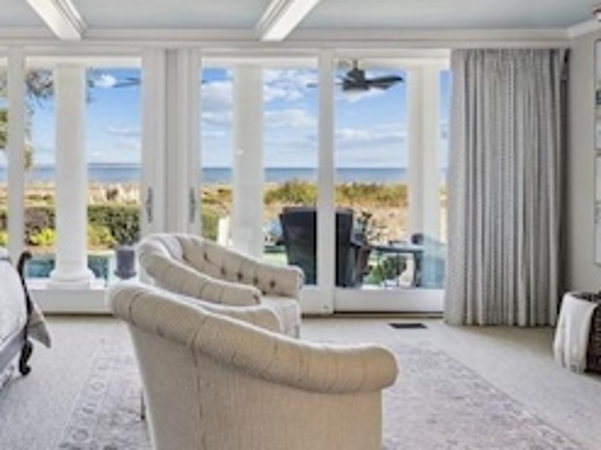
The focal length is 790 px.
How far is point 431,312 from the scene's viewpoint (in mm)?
6936

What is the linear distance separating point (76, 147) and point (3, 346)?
2798 millimetres

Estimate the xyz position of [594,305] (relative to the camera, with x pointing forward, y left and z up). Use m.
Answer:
(5.29, -1.77, -0.48)

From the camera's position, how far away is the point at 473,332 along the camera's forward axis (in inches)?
252

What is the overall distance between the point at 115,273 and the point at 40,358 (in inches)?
67.1

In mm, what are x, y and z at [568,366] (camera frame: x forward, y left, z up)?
(5413, -1641, -874)

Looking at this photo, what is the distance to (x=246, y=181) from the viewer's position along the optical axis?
6634 millimetres

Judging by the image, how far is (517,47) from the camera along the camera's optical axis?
6618 millimetres

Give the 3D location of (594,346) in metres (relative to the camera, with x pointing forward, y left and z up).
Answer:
(5.29, -1.76, -0.73)

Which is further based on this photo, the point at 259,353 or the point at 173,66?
the point at 173,66

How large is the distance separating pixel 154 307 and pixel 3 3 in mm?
3247

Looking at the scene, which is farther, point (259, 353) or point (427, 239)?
point (427, 239)

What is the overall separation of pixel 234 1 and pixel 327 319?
9.22 ft

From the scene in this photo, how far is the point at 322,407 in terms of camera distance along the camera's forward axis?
2.75 metres

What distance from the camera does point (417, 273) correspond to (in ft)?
22.9

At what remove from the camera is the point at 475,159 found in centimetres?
664

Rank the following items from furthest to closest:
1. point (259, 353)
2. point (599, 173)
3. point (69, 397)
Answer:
point (599, 173)
point (69, 397)
point (259, 353)

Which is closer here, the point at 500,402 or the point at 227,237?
the point at 500,402

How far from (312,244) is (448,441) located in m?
3.10

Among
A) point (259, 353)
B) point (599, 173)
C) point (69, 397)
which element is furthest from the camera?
point (599, 173)

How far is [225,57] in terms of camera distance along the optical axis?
6464 mm

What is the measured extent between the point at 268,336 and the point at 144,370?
0.54 m

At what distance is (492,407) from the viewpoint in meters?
4.39
